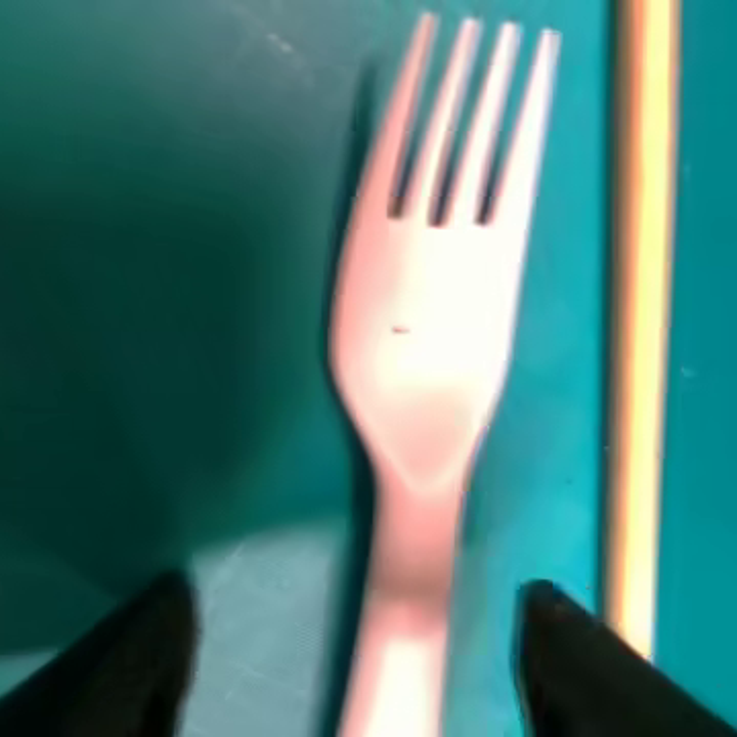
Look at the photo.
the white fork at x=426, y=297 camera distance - 89 mm
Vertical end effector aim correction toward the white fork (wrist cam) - up
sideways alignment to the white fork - 10 mm to the right
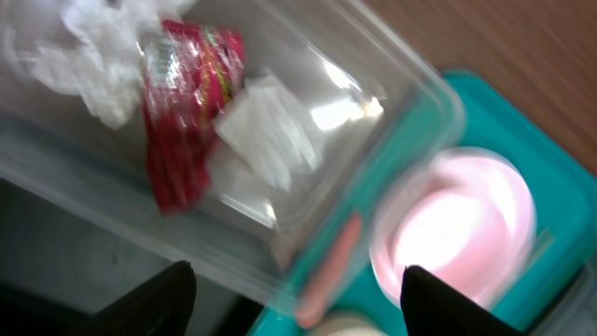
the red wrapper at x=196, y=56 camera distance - 218 mm
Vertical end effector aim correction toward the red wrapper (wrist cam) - up
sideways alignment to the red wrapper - 74 mm to the left
